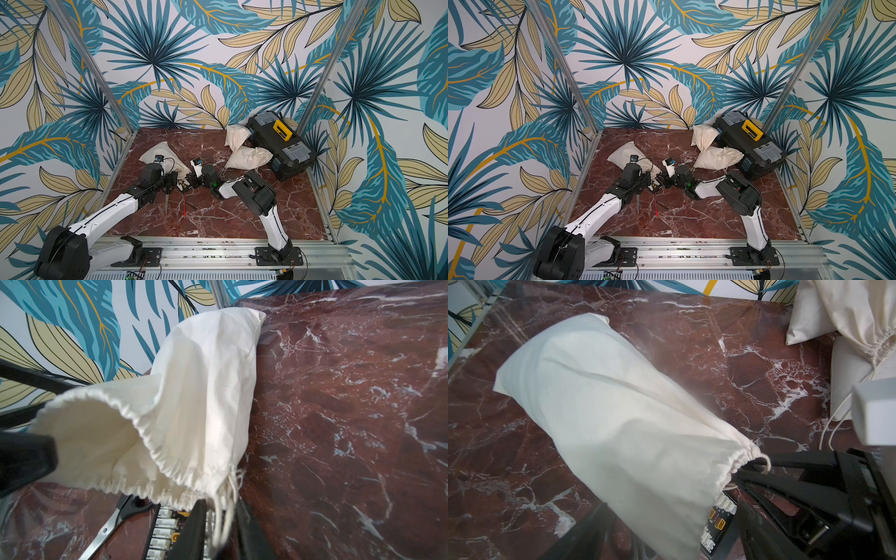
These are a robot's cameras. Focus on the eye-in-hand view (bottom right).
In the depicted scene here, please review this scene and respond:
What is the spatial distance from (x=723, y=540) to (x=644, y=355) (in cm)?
29.4

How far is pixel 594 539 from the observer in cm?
8.0

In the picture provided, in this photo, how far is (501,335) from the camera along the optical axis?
0.285 metres

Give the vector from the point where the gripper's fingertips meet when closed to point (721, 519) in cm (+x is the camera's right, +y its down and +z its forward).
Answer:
(6.0, 6.4, 9.5)

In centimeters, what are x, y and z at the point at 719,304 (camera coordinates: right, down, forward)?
(11.9, -26.5, 38.6)

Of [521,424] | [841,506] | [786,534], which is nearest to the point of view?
[841,506]

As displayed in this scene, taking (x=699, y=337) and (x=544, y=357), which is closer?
(x=544, y=357)

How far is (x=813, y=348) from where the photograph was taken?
0.356 metres

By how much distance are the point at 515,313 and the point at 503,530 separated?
0.363 m

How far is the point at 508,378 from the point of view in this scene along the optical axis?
192mm

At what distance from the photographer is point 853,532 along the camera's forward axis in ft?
0.344

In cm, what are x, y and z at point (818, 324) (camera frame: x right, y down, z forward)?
(28.4, -17.2, 30.2)

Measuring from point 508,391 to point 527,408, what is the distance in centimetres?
5.5

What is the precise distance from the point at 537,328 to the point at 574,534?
1.241ft

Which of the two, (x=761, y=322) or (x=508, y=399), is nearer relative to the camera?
(x=508, y=399)

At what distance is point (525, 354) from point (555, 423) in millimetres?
98

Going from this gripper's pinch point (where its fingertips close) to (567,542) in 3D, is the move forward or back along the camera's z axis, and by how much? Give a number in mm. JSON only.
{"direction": "back", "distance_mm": 31}

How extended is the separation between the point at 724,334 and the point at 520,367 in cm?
35.3

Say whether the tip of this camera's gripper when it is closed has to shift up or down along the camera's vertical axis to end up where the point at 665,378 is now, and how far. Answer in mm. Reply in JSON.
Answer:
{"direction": "up", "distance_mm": 93}

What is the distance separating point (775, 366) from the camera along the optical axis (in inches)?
12.60

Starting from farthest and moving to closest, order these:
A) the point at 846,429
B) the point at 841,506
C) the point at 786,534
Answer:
the point at 846,429, the point at 786,534, the point at 841,506

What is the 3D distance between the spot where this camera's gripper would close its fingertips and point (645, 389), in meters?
0.110

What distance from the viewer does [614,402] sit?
5.47 inches

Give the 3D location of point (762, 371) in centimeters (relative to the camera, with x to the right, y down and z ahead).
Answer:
(18.1, -9.0, 31.1)

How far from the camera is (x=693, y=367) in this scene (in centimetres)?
29.8

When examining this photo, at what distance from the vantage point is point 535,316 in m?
0.312

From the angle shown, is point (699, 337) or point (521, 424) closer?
point (521, 424)
